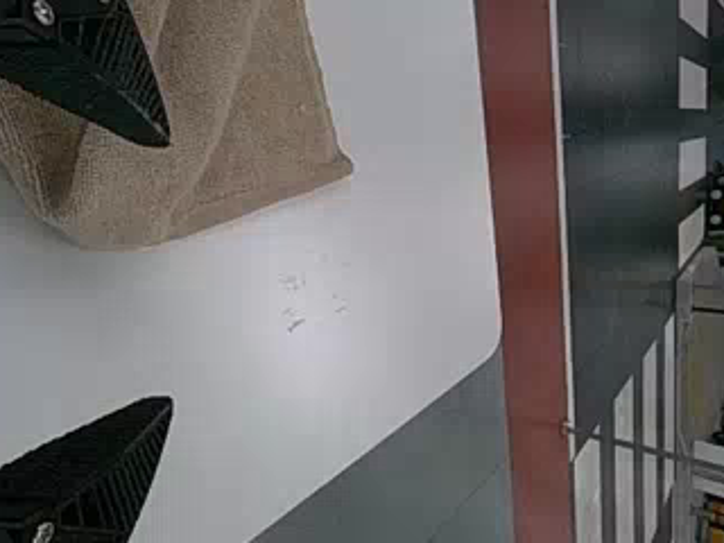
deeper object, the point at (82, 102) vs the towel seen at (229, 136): The towel seen at (229, 136)
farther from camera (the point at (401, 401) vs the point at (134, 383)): The point at (401, 401)
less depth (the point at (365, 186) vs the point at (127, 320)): The point at (127, 320)
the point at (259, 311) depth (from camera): 35.4 centimeters
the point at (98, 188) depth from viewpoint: 25.8 centimeters
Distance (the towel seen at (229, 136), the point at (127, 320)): 13.8 centimeters
